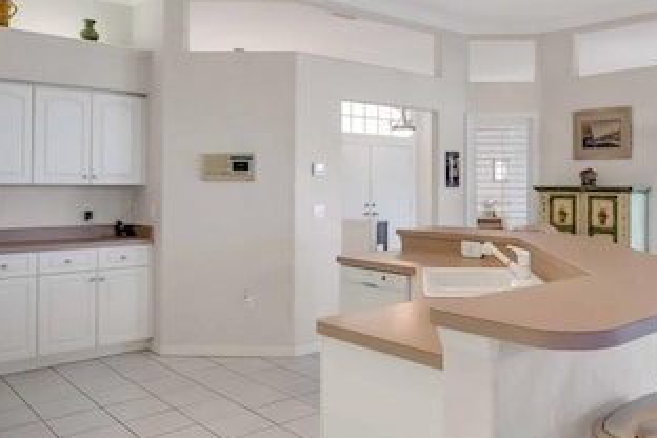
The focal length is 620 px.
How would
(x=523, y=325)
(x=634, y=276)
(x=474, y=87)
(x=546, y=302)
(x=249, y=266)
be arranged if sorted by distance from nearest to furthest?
1. (x=523, y=325)
2. (x=546, y=302)
3. (x=634, y=276)
4. (x=249, y=266)
5. (x=474, y=87)

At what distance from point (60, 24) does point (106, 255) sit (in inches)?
75.6

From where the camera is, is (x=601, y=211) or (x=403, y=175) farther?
(x=403, y=175)

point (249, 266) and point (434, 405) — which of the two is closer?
point (434, 405)

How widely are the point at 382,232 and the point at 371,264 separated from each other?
10.3 feet

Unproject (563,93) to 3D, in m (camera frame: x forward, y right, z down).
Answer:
(5.77, 2.31, -1.23)

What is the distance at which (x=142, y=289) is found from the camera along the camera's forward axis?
16.8 ft

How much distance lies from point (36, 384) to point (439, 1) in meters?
4.27

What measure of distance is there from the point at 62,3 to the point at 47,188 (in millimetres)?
1501

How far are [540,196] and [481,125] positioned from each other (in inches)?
38.2

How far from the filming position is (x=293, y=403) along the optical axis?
155 inches

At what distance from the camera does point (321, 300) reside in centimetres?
517

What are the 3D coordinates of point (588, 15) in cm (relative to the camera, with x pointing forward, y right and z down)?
(547, 246, -192)

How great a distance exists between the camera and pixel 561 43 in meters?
5.77

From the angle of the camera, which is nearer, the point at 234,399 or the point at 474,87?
the point at 234,399

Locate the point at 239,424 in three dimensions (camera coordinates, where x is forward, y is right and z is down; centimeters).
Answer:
(363, -48, 114)

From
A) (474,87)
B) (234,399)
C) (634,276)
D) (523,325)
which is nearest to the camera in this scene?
(523,325)

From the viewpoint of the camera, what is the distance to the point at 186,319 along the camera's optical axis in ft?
16.5

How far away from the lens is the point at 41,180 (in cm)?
486

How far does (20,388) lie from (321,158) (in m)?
2.61

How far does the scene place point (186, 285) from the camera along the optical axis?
5.00 metres

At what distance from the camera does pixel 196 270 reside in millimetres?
4995

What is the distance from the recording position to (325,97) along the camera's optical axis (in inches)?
200
